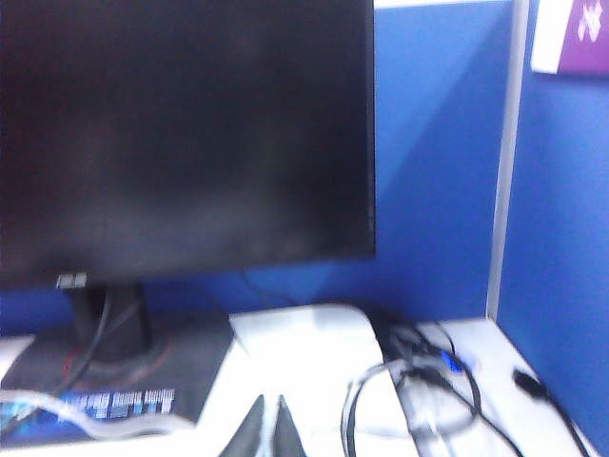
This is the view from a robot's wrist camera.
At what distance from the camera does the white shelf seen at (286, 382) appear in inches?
18.7in
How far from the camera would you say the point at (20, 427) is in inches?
16.8in
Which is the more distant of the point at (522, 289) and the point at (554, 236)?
the point at (522, 289)
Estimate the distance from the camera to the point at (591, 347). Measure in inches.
16.6in
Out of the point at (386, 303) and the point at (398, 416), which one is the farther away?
the point at (386, 303)
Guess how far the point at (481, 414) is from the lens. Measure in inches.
18.1in
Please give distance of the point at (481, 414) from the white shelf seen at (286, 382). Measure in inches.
8.2in
